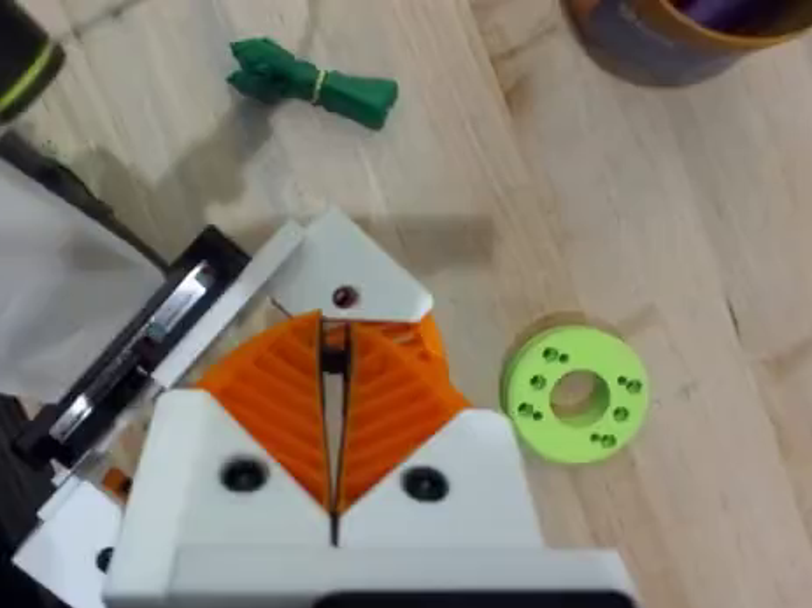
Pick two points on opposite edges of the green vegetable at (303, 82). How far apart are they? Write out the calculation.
Physical size ≈ 9.2 cm
Opposite edges: (234, 59), (387, 110)
Apparent size = √((387 - 234)² + (110 - 59)²) = 161 px
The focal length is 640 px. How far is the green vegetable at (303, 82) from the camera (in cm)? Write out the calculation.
Depth = focal length × physical size / apparent size = 640 × 9.2 / 161 = 36.6 cm
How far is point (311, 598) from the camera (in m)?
0.093
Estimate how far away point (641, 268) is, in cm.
40.7
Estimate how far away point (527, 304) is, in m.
0.409
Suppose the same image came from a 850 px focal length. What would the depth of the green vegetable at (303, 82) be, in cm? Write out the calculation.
Depth = focal length × physical size / apparent size = 850 × 9.2 / 161 = 48.6 cm
